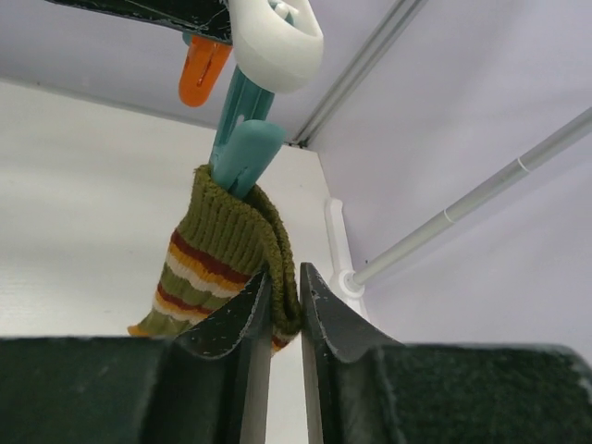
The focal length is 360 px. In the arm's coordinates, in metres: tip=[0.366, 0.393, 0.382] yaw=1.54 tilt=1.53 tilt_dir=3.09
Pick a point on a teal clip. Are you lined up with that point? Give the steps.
Teal clip: at (242, 149)
Where the gripper would land if lowered straight down: (286, 274)
Gap right in the image ≈ -0.035 m
Gap up in the image ≈ 0.031 m
Image right, in the arm's axes = (cos(yaw), sin(yaw)) = (cos(1.54), sin(1.54)) = (0.031, 1.000)
Image up, in the arm's axes = (-sin(yaw), cos(yaw)) = (-1.000, 0.031)
Move = gap right × image right + gap up × image up = -0.035 × (0.031, 1.000) + 0.031 × (-1.000, 0.031) = (-0.032, -0.034) m
Target = tip + move = (0.366, 0.393) + (-0.032, -0.034) = (0.334, 0.359) m
Distance to move = √((-0.032)² + (-0.034)²) = 0.047 m
Lined up (within 0.02 m)? 0.047 ≥ 0.02, so no
